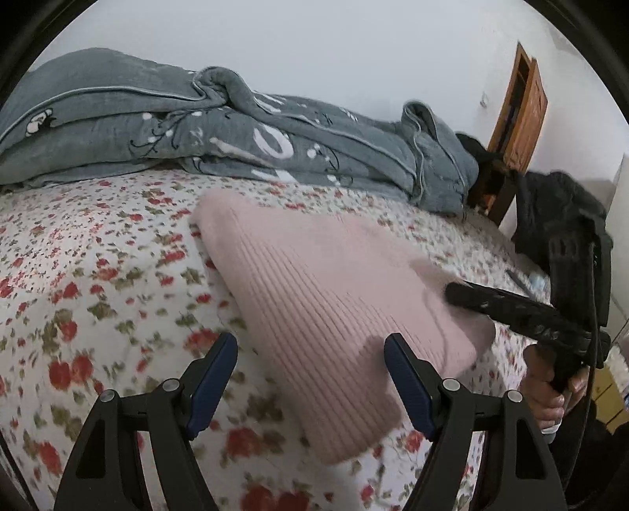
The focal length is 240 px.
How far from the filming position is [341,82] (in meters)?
0.678

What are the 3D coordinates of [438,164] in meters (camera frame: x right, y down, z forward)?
(0.403, -0.341, 0.628)

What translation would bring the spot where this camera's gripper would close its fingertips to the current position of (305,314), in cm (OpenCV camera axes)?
(-0.3, -1.2, 0.4)

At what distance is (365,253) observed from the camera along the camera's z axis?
22.9cm

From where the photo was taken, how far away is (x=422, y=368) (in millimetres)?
84

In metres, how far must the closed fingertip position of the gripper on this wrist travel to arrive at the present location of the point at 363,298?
0.048

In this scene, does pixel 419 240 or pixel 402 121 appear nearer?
pixel 419 240

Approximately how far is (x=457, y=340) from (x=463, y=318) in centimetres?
3.0

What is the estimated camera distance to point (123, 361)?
117 mm

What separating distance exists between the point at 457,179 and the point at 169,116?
81.9 cm

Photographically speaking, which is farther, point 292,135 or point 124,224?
point 292,135

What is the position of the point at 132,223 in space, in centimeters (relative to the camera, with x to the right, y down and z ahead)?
(-22.5, -6.3, 24.0)

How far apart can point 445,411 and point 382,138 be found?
686 mm

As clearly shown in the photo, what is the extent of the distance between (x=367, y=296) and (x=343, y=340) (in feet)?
0.161

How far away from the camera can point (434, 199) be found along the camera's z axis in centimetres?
66.6

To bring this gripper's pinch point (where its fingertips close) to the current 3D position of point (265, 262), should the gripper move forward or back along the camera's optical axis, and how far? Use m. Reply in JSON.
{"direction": "forward", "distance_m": 0.033}

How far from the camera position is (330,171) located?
53.5 cm

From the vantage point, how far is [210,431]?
0.354ft

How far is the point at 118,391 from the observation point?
100 mm

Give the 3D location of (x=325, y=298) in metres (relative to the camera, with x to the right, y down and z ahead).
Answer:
(0.009, 0.015, 0.145)

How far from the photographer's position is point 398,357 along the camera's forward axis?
98 millimetres

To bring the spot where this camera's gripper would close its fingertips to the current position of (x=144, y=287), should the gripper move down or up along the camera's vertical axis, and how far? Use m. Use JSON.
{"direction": "up", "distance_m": 0.022}

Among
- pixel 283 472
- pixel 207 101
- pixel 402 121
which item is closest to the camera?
pixel 283 472

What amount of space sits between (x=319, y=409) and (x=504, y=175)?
41.09 inches

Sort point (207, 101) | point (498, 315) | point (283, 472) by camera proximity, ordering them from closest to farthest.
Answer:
point (283, 472) → point (498, 315) → point (207, 101)

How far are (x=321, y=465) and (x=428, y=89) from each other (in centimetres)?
130.2

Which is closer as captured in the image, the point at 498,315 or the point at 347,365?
the point at 347,365
